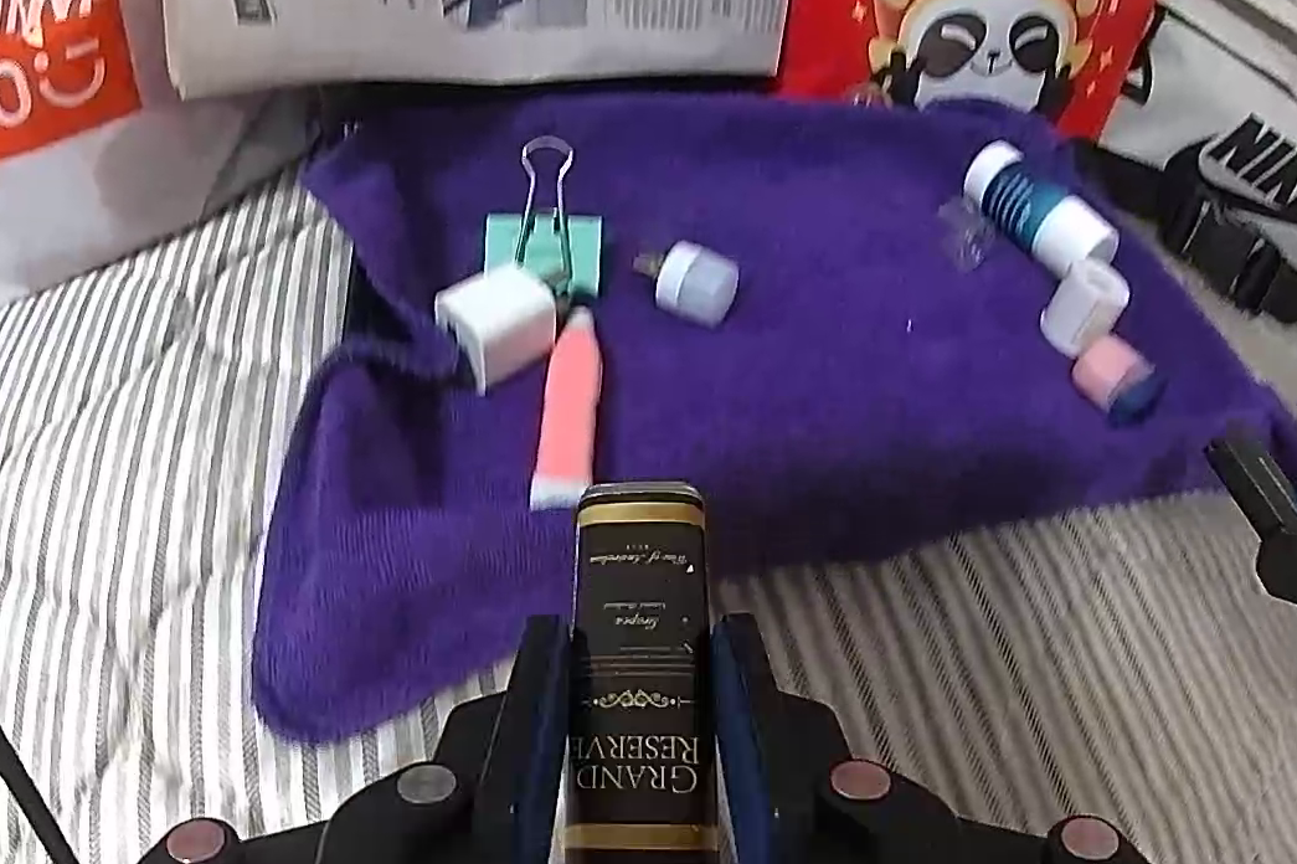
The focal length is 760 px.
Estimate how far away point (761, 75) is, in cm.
32.3
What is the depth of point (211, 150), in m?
0.268
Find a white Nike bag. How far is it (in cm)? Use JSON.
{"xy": [1246, 106], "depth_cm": 31.0}
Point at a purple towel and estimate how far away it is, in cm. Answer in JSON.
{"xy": [881, 396], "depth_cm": 25.0}
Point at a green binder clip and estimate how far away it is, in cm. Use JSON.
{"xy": [564, 245], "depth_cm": 26.1}
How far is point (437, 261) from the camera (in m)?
0.266
